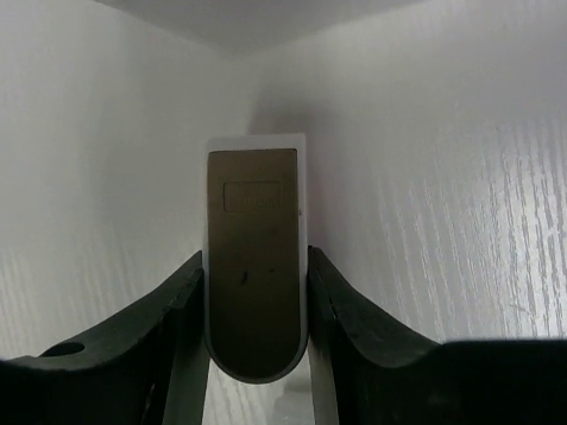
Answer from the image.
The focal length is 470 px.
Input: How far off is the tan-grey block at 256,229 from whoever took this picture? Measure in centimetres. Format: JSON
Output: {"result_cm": 12.0}
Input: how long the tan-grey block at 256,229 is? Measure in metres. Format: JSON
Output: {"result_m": 0.064}
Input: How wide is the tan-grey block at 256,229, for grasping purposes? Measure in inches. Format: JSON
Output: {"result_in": 1.1}
